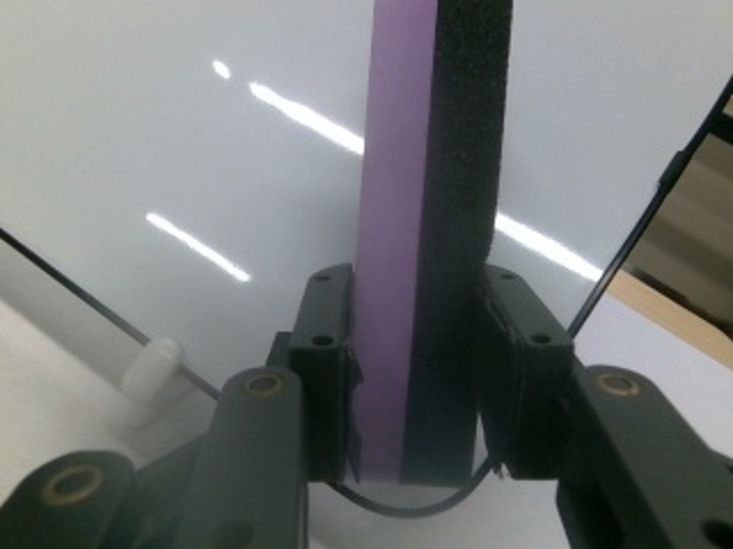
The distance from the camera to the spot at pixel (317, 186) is 16.5 cm.
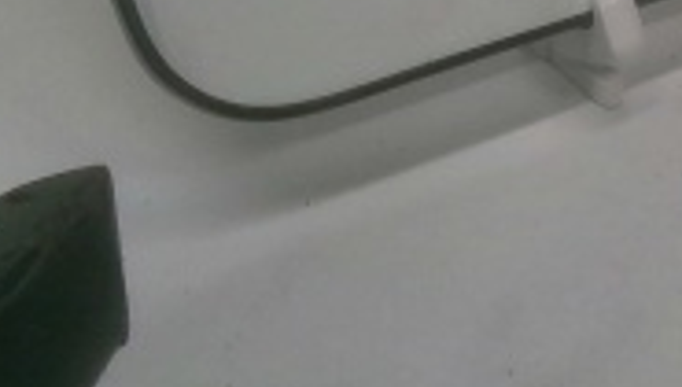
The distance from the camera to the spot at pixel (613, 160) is 21.1 cm.
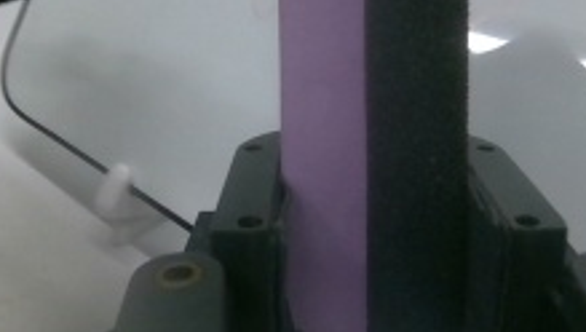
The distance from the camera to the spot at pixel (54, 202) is 27.9 cm.
